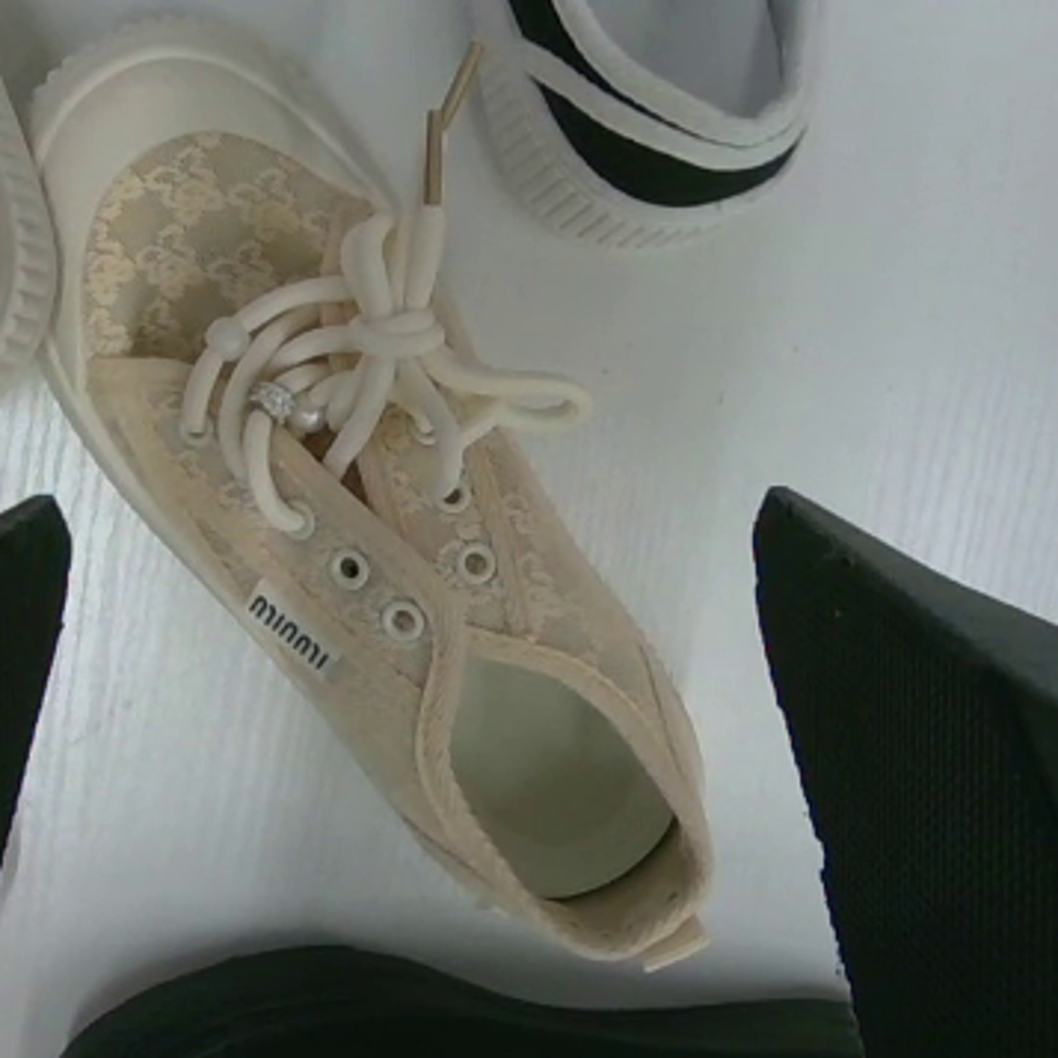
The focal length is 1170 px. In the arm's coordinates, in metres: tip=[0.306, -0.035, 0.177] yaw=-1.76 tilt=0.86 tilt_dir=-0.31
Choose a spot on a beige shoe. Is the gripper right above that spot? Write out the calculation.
Beige shoe: at (262, 366)
Spot straight below the gripper: (343, 447)
Error right in the picture ≈ -0.017 m
Error up in the picture ≈ 0.017 m
Picture right, in the arm's axes = (cos(yaw), sin(yaw)) = (cos(-1.76), sin(-1.76)) = (-0.188, -0.982)
Picture up, in the arm's axes = (-sin(yaw), cos(yaw)) = (0.982, -0.188)
Move = error right × picture right + error up × picture up = -0.017 × (-0.188, -0.982) + 0.017 × (0.982, -0.188) = (0.020, 0.013) m
Target = tip + move = (0.306, -0.035) + (0.020, 0.013) = (0.326, -0.022) m
Distance to move = √(0.020² + 0.013²) = 0.024 m
Lined up (within 0.02 m)? 0.024 ≥ 0.02, so no
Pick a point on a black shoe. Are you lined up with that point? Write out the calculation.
Black shoe: at (342, 1012)
Spot straight below the gripper: (343, 447)
Error right in the picture ≈ 0.003 m
Error up in the picture ≈ -0.152 m
Picture right, in the arm's axes = (cos(yaw), sin(yaw)) = (cos(-1.76), sin(-1.76)) = (-0.188, -0.982)
Picture up, in the arm's axes = (-sin(yaw), cos(yaw)) = (0.982, -0.188)
Move = error right × picture right + error up × picture up = 0.003 × (-0.188, -0.982) + (-0.152) × (0.982, -0.188) = (-0.150, 0.026) m
Target = tip + move = (0.306, -0.035) + (-0.150, 0.026) = (0.156, -0.009) m
Distance to move = √((-0.150)² + 0.026²) = 0.152 m
Lined up (within 0.02 m)? 0.152 ≥ 0.02, so no
